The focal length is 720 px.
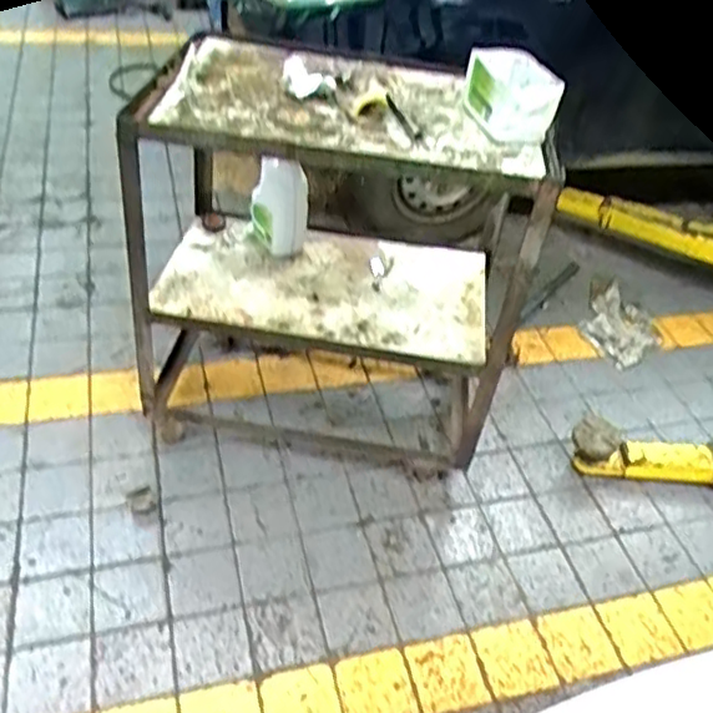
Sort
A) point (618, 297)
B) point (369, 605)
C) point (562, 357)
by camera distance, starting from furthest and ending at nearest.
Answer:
point (618, 297)
point (562, 357)
point (369, 605)

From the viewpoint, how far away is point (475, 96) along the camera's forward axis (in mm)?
1444

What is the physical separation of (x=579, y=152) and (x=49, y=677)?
2.366 metres

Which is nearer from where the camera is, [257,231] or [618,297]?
[257,231]

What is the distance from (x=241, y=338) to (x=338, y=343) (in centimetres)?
41.3

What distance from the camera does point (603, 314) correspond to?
2444 millimetres

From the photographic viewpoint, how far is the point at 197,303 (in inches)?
66.59

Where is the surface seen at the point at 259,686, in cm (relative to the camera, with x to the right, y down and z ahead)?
(-19.3, 65.8, 144.2)

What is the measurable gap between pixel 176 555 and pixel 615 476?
1129 mm

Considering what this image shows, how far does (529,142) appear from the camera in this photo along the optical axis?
138.1cm

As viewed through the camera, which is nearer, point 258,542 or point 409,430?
point 258,542

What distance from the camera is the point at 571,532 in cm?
178.2

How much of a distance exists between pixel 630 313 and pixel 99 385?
5.660ft

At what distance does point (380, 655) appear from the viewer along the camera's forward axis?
4.994ft

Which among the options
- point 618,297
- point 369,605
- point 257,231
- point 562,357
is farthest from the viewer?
point 618,297

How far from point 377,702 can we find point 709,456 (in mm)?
1097

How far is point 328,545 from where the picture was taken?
169.0 centimetres

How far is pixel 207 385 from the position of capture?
201.5 cm

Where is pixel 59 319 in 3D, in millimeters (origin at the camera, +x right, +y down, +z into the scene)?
(-904, -112, 2198)

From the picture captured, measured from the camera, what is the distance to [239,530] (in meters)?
1.702

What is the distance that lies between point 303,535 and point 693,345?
149.4 cm

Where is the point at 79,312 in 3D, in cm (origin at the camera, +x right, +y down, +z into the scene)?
(-81.6, -13.0, 212.7)

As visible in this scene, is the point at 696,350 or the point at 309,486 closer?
the point at 309,486
